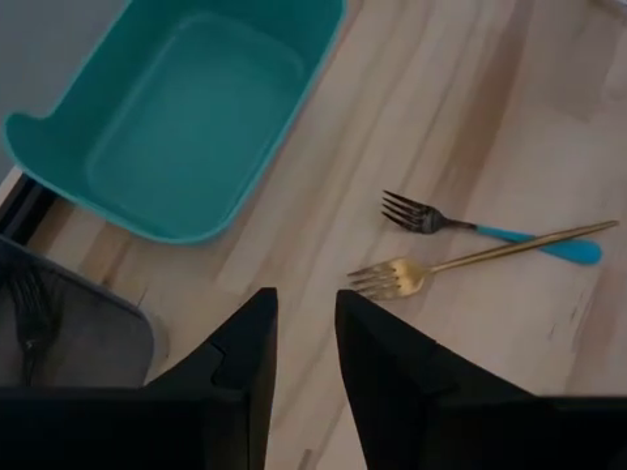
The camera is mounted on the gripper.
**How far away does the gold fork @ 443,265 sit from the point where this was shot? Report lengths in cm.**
31.8 centimeters.

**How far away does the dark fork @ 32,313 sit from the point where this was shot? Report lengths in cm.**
26.6 centimeters.

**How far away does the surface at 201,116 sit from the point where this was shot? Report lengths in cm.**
31.6 centimeters.

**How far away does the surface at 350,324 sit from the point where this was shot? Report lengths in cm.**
9.2 centimeters.

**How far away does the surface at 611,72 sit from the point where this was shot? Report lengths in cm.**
37.6 centimeters.

